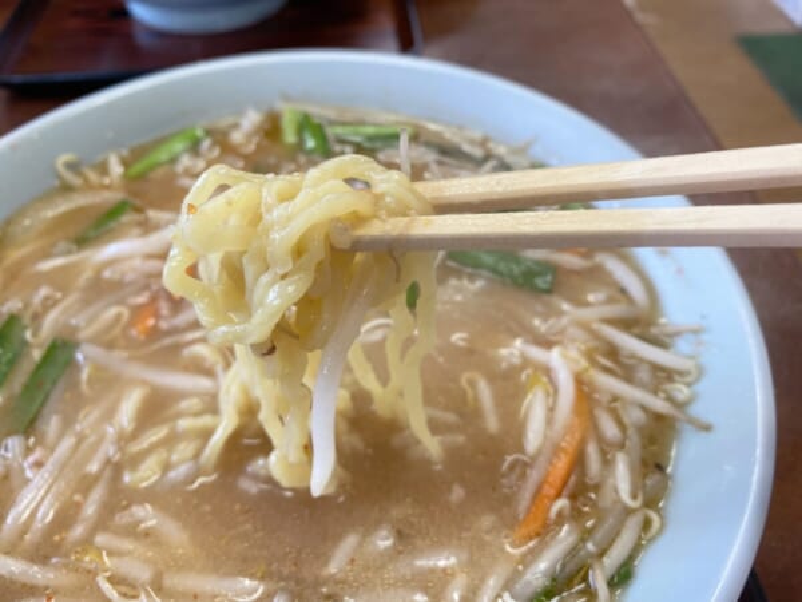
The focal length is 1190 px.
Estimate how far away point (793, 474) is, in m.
0.28
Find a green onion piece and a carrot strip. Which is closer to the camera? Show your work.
Green onion piece: at (509, 268), depth ~ 32.7 cm
Carrot strip: at (556, 472), depth ~ 27.5 cm
Comparison: 27.5 < 32.7
Closer: carrot strip
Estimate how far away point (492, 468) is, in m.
0.28
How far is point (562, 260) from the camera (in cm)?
33.0
